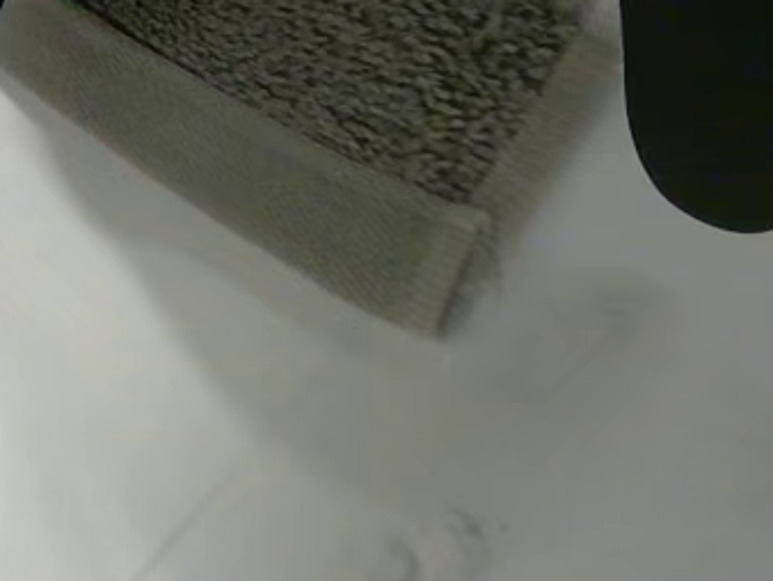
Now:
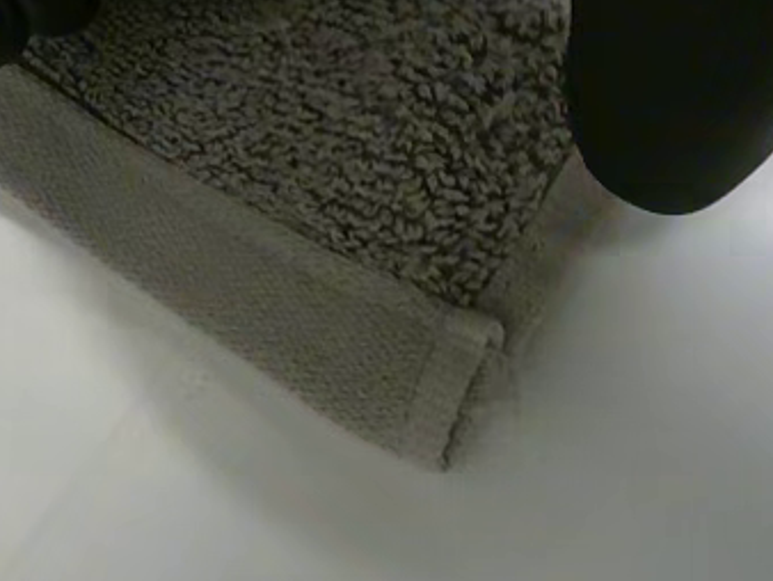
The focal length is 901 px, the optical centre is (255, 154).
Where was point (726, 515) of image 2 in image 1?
out of view
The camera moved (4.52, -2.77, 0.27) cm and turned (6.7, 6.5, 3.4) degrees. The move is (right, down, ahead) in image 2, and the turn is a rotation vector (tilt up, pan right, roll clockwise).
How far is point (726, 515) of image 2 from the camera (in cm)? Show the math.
Match in image 1: out of view, so can't triangulate
Estimated depth ~ 9.7 cm
